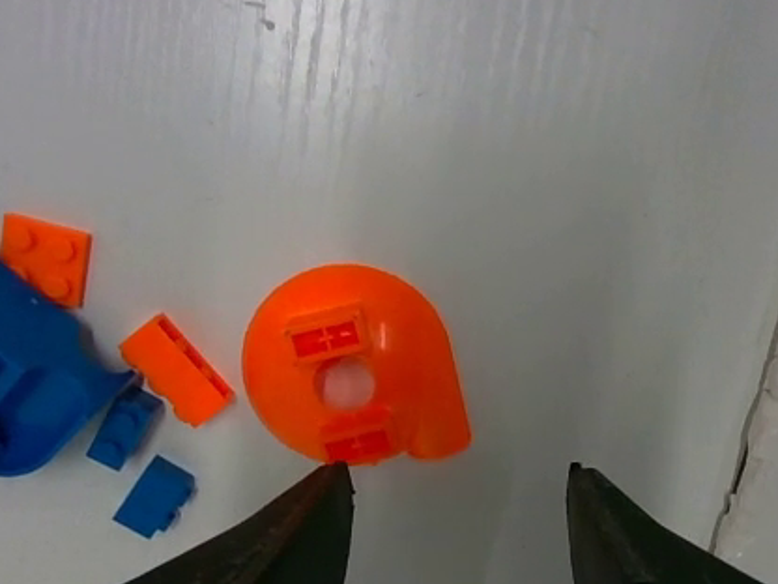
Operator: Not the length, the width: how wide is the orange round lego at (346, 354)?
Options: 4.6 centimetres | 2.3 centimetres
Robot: 4.6 centimetres
